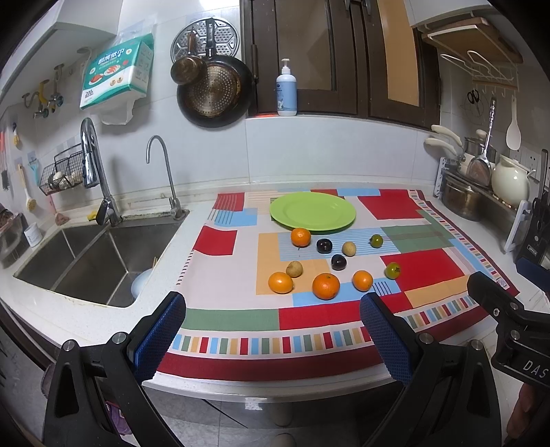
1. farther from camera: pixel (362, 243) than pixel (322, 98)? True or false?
false
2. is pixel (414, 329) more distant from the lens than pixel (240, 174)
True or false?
false
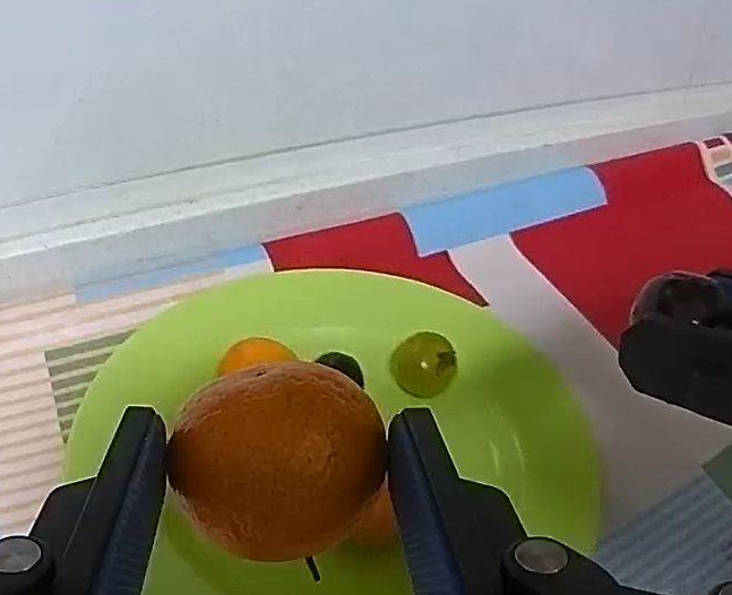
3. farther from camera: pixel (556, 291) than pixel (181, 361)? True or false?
true
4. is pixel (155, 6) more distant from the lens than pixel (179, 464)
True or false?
true
